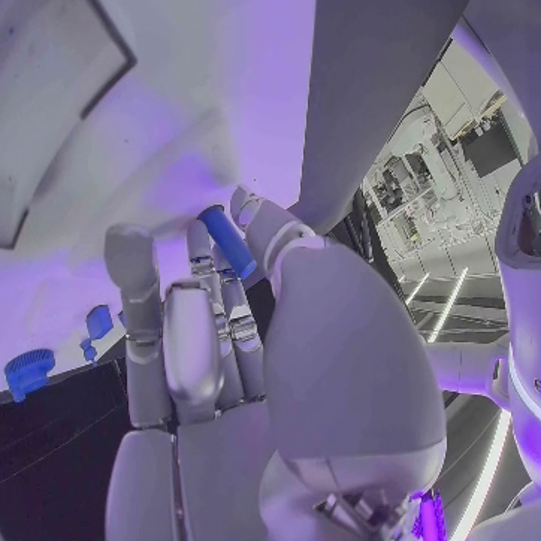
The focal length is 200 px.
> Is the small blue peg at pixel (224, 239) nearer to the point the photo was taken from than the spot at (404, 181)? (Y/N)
Y
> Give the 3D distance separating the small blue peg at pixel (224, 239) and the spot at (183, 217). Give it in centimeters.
3.0 cm
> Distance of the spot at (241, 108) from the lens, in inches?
3.3 in
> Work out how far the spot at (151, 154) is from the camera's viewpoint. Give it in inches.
2.8 in
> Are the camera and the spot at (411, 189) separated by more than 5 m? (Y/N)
N
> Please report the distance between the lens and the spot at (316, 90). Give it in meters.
0.098 m
